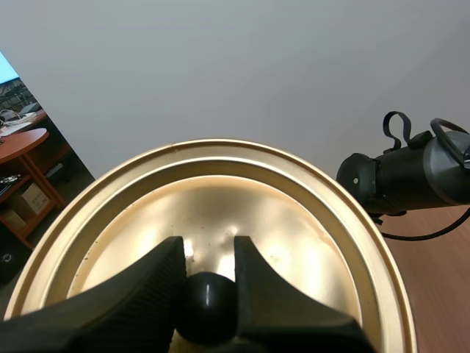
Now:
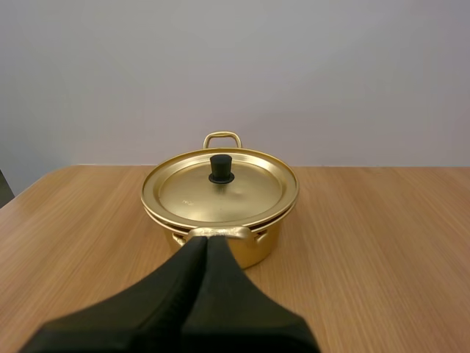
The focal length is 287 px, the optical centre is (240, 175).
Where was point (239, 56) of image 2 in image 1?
[283, 134]
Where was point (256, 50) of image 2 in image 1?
[295, 128]
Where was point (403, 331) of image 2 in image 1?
[419, 326]
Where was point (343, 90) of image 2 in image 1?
[367, 139]
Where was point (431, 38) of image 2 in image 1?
[431, 93]
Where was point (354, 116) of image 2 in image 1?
[379, 154]
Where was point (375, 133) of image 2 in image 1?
hidden
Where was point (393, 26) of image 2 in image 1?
[398, 92]
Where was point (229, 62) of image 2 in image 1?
[276, 138]
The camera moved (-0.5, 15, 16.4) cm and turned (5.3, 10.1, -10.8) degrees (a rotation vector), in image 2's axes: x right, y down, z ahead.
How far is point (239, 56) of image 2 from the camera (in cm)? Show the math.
Same point in image 1: (283, 134)
Lens distortion: small
With the camera's turn undone = (283, 134) rotated by (-5.3, -10.1, 10.8) degrees = (237, 165)
Shift in y = 165 - 56 = 109 px
Pixels from centre = 165 - 175 = -10 px
Depth = (focal length * move down - pixels from centre * move ahead) / shift = (287 * 15 - (-10) * 16.4) / 109 = (4305 - (-164)) / 109 = 4469 / 109 = 41.0 cm
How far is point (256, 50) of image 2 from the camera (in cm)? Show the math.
Same point in image 1: (295, 128)
Lens distortion: small
With the camera's turn undone = (295, 128) rotated by (-5.3, -10.1, 10.8) degrees = (249, 162)
Shift in y = 162 - 50 = 112 px
Pixels from centre = 162 - 175 = -13 px
Depth = (focal length * move down - pixels from centre * move ahead) / shift = (287 * 15 - (-13) * 16.4) / 112 = (4305 - (-213.2)) / 112 = 4518.2 / 112 = 40.3 cm
